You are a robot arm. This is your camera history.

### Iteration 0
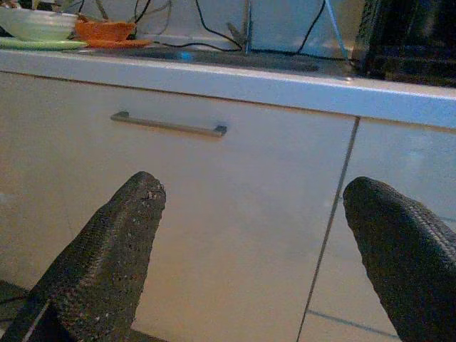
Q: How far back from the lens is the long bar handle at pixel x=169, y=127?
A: about 18.0 inches

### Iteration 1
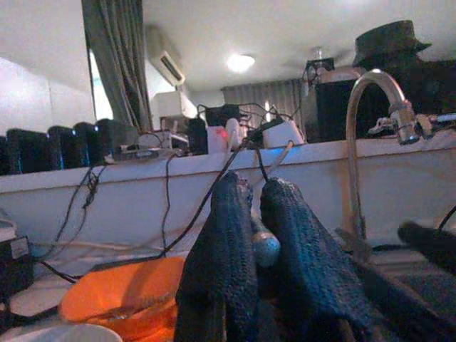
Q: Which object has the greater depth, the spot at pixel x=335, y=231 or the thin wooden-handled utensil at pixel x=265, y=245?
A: the spot at pixel x=335, y=231
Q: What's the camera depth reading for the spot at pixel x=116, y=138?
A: about 26.2 inches
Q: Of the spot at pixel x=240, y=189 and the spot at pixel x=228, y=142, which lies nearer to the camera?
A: the spot at pixel x=240, y=189

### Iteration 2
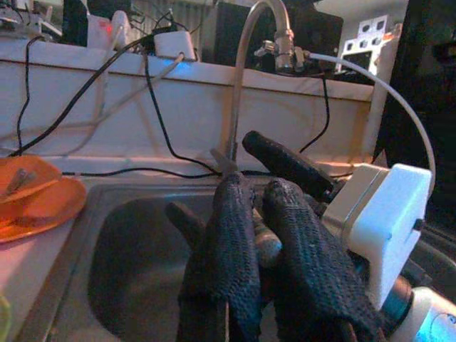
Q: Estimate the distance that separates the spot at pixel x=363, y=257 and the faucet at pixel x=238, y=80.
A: about 18.9 inches
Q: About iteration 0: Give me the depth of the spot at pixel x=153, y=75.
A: about 17.2 inches
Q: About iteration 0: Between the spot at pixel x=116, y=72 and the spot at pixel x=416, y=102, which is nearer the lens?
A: the spot at pixel x=416, y=102

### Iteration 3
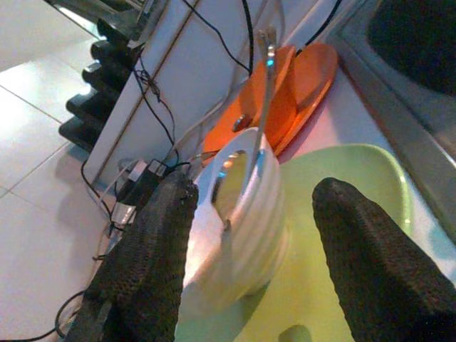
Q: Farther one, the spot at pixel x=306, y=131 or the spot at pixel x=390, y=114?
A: the spot at pixel x=306, y=131
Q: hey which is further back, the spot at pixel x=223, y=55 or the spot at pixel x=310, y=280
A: the spot at pixel x=223, y=55
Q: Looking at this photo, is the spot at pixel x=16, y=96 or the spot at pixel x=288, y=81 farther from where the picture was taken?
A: the spot at pixel x=16, y=96
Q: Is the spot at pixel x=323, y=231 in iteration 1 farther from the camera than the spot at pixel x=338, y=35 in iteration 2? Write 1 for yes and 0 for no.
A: 0
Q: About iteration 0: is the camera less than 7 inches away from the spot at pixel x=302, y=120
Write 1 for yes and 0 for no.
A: 0

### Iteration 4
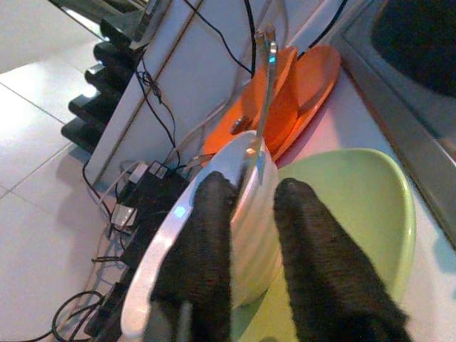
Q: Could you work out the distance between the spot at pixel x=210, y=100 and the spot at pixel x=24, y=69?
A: about 28.0 inches

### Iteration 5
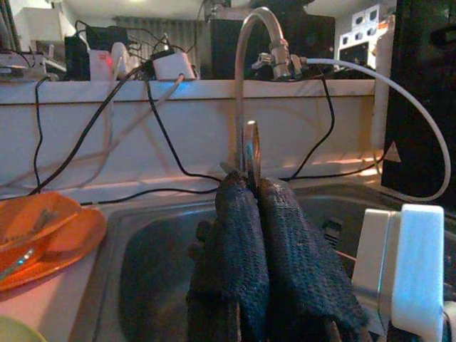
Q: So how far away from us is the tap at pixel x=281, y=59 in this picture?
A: about 15.1 inches
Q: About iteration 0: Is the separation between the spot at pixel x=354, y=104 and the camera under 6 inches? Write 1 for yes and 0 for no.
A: 0
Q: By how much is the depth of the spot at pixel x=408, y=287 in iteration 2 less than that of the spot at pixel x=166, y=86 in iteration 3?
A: 16.2 inches
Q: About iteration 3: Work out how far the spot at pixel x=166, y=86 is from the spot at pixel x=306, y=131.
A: about 14.1 inches
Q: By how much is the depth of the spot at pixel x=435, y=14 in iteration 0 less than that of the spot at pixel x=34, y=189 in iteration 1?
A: 6.4 inches
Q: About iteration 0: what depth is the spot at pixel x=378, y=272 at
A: about 3.1 inches
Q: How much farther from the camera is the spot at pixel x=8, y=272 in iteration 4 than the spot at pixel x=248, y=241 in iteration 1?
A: 19.1 inches
